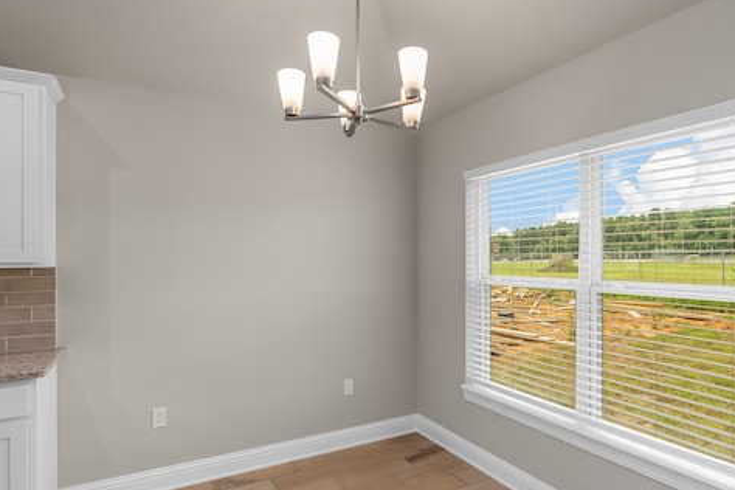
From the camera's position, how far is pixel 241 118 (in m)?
3.28

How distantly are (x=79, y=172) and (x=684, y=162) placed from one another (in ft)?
10.3

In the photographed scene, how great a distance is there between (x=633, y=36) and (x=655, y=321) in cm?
135

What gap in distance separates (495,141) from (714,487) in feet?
7.09

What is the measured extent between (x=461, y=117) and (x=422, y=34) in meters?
0.67

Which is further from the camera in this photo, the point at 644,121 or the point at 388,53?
the point at 388,53

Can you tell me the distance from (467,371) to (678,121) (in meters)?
2.04

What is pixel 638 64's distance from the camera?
7.05ft

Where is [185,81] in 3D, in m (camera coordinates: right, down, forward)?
(-1.09, -0.99, 3.08)

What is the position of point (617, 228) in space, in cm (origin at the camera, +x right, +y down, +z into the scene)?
(126, -8, 228)

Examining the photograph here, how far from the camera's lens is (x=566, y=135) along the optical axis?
2508mm

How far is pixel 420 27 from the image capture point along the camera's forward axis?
2854mm

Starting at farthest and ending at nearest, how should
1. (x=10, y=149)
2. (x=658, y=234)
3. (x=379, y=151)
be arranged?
(x=379, y=151) → (x=10, y=149) → (x=658, y=234)

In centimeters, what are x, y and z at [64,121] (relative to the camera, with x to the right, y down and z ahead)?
(-168, -68, 290)

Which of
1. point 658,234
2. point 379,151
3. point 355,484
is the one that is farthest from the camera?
point 379,151

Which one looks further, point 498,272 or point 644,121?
point 498,272

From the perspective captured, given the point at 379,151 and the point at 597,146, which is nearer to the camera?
the point at 597,146

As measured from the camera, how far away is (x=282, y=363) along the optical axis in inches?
133

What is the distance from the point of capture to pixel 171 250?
10.2 feet

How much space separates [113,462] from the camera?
9.67 ft

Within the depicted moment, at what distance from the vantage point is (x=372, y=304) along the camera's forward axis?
368 centimetres

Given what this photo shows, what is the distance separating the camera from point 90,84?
9.69ft

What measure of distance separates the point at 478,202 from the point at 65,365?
2.68m
